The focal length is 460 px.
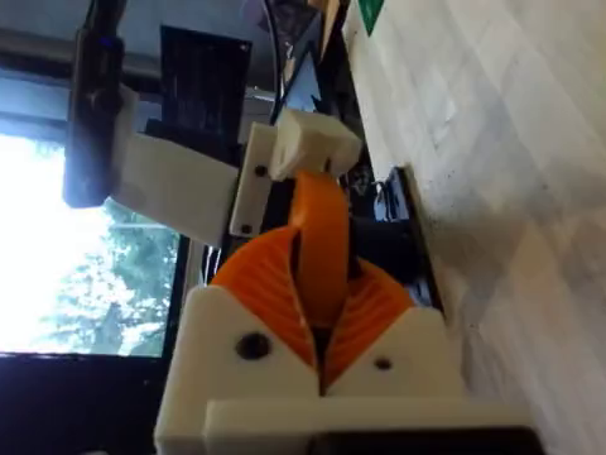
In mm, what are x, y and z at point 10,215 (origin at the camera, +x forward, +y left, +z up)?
(2919, 1819, 76)

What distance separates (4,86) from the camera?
2.652 meters

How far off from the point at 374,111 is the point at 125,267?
280.0 cm

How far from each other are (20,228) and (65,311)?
1.937 feet

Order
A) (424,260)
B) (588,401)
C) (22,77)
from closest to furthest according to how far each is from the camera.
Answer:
(588,401)
(424,260)
(22,77)

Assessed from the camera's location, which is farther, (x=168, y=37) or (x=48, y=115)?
(x=48, y=115)

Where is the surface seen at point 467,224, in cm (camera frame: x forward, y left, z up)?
(37.8, -13.6, 0.3)

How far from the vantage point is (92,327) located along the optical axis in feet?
9.793

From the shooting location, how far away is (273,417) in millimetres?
110

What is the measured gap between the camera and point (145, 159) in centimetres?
31.5

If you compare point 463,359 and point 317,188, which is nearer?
point 317,188

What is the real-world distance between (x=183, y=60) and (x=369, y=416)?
193.9 centimetres

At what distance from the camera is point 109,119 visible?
11.84 inches

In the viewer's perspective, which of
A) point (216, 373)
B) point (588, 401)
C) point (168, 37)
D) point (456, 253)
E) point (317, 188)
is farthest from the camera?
point (168, 37)

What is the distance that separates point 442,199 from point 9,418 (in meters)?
1.681

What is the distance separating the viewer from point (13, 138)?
9.539ft

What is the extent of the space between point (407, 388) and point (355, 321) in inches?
1.31

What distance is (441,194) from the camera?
1.396 ft

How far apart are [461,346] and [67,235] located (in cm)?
311.1

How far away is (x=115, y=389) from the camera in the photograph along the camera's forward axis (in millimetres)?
1673

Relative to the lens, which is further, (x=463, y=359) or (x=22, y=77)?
(x=22, y=77)

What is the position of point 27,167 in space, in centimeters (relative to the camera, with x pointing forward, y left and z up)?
(294.7, 173.7, 37.9)

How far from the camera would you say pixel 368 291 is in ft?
0.564
